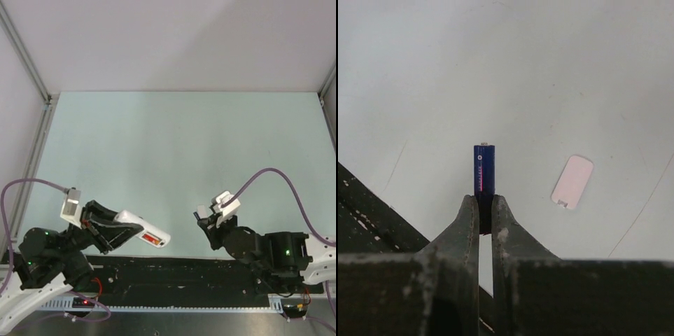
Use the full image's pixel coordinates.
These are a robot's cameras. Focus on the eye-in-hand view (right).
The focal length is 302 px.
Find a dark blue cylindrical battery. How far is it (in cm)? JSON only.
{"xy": [485, 170], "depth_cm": 13.9}
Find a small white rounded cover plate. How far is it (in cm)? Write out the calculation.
Pixel: (572, 181)
Edge pixels: (560, 175), (584, 187)
Apparent span = √((584 − 560)² + (187 − 175)²) = 27 px
Actual span ≈ 2.8 cm
Distance from the camera = focal length × actual span / apparent span = 302 × 2.8 / 27 = 31.3 cm
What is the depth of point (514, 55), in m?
0.391
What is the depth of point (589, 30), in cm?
39.2
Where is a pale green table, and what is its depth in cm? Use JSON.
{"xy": [644, 84], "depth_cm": 35.5}
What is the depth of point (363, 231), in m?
0.330
